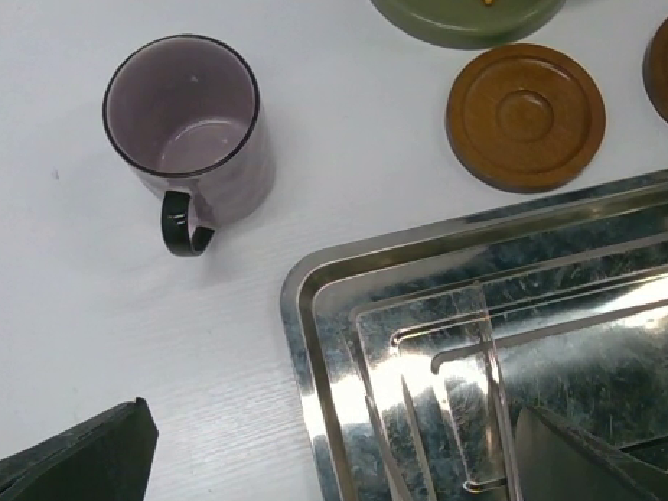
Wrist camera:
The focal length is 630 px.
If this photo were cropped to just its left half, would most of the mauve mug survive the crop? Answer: Yes
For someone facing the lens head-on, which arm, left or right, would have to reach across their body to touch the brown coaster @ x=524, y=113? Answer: Right
